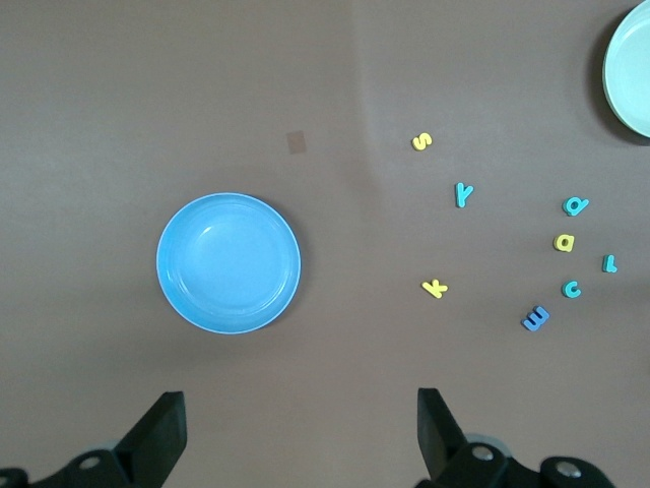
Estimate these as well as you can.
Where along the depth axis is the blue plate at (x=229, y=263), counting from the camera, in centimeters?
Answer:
about 57 centimeters
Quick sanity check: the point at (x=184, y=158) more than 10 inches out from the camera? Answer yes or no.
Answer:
yes
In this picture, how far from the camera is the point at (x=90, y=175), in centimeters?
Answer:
about 55 centimeters
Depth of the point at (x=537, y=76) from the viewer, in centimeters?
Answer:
about 56 centimeters
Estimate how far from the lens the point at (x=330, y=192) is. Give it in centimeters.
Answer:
about 56 centimeters
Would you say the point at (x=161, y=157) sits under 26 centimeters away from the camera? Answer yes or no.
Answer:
no
